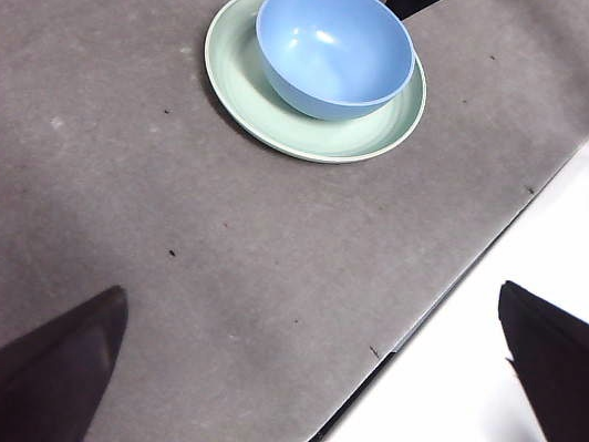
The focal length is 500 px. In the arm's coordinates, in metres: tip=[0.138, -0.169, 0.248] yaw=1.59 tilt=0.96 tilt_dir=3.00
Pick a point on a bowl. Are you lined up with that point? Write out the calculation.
Bowl: at (334, 43)
Where the gripper would land if lowered straight down: (239, 428)
Gap right in the picture ≈ 0.063 m
Gap up in the picture ≈ 0.326 m
Picture right, in the arm's axes = (cos(yaw), sin(yaw)) = (cos(1.59), sin(1.59)) = (-0.019, 1.000)
Picture up, in the arm's axes = (-sin(yaw), cos(yaw)) = (-1.000, -0.019)
Move = gap right · picture right + gap up · picture up = 0.063 · (-0.019, 1.000) + 0.326 · (-1.000, -0.019) = (-0.327, 0.057) m
New position = tip + move = (0.138, -0.169) + (-0.327, 0.057) = (-0.189, -0.112) m
Length of the move = √((-0.327)² + 0.057²) = 0.332 m
Lined up (within 0.02 m)? 0.332 ≥ 0.02, so no
